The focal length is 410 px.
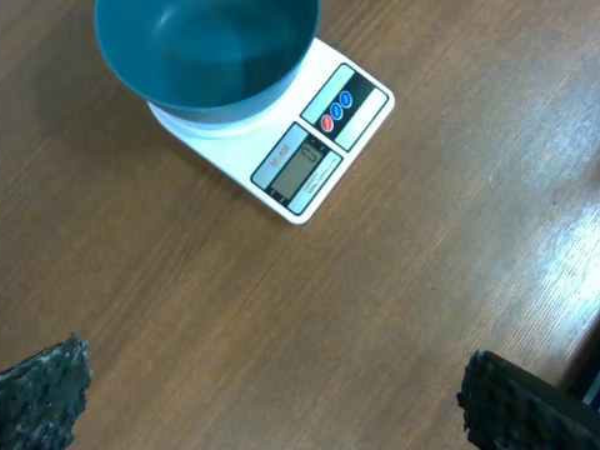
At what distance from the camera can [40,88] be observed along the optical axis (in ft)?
1.289

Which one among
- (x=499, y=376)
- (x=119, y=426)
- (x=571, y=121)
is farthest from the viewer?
(x=571, y=121)

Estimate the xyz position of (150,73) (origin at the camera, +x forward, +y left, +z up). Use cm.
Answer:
(33.9, 12.7, 12.9)

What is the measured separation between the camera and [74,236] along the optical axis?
36.5cm

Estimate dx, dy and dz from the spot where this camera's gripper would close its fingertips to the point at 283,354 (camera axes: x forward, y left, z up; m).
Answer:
(0.252, 0.009, -0.077)

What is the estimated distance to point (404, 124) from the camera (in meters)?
0.387

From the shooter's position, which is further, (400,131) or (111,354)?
(400,131)

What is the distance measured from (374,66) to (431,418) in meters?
0.322

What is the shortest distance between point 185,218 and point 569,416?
0.338 m

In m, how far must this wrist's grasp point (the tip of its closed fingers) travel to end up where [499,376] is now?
0.048

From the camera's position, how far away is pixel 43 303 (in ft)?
1.159

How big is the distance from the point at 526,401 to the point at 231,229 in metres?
0.309

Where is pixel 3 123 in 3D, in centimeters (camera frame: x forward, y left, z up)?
(38.6, 29.4, 10.1)

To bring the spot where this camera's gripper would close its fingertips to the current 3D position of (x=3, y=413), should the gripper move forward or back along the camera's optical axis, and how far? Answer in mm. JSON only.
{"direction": "back", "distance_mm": 30}

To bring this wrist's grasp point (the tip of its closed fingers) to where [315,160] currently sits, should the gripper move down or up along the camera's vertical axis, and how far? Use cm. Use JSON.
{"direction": "up", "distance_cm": 9.1}

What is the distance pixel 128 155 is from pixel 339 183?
20.2 centimetres

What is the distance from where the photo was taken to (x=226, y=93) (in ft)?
1.150

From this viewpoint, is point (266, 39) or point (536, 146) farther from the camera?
point (536, 146)

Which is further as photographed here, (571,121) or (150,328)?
(571,121)

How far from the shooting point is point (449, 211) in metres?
0.372

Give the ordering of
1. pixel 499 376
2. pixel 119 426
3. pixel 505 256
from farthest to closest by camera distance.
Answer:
pixel 505 256 → pixel 119 426 → pixel 499 376

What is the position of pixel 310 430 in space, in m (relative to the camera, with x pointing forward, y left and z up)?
(0.336, -0.009, -0.171)

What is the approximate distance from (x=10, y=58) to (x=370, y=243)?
40.6cm

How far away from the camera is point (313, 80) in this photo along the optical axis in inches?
14.60

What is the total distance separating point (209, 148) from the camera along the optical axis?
357 millimetres

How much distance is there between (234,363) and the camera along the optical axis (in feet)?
1.133

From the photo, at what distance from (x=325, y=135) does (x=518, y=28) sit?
22.8cm
